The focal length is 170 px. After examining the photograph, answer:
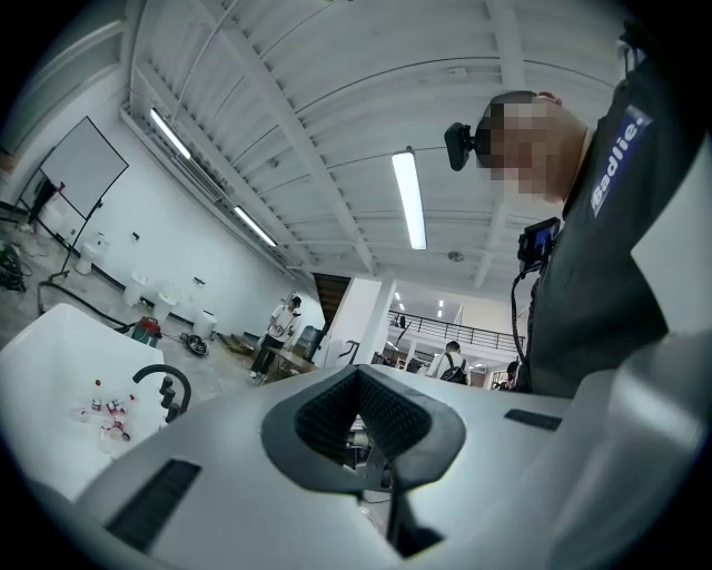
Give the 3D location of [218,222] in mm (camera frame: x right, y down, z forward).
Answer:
(-3577, -1611, 3474)

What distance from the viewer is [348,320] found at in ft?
12.654

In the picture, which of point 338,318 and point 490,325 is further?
point 490,325

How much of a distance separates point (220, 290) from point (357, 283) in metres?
3.703

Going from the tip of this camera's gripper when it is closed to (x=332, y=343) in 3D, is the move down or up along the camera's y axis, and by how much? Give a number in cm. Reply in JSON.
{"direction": "down", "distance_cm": 124.0}

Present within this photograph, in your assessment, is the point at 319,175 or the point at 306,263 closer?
the point at 319,175

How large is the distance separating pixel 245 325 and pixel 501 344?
10.318 m

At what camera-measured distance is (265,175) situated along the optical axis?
7.571 ft

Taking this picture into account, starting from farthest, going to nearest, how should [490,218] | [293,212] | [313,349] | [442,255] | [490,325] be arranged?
[490,325]
[313,349]
[293,212]
[442,255]
[490,218]

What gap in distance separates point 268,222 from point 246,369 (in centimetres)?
319.8

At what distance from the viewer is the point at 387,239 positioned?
2.783 m

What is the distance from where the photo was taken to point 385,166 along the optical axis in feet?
5.447

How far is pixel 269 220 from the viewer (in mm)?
3305

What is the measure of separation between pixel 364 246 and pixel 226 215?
11.972 feet

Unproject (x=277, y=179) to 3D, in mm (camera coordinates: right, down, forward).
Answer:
(-1303, -1715, 2344)

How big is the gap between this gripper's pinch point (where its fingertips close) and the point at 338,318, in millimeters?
3682

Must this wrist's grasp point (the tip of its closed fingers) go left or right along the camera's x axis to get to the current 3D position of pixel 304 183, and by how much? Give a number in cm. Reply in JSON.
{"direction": "left", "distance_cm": 81.1}

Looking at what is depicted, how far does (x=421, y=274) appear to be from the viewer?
124.93 inches

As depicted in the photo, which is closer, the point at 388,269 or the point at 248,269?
the point at 388,269

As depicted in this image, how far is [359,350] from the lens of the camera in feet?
9.406

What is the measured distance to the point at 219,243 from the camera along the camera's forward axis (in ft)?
11.836

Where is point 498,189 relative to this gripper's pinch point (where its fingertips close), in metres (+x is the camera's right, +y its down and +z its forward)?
(1.451, -1.030, 1.181)

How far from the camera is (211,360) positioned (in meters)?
2.337

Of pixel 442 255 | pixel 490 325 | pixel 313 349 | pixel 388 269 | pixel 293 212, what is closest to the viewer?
pixel 442 255

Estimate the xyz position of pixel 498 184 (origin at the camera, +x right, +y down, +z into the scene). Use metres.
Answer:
(1.434, -1.016, 1.251)

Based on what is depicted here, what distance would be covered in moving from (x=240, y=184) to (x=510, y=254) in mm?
4547

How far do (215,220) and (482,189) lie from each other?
5368mm
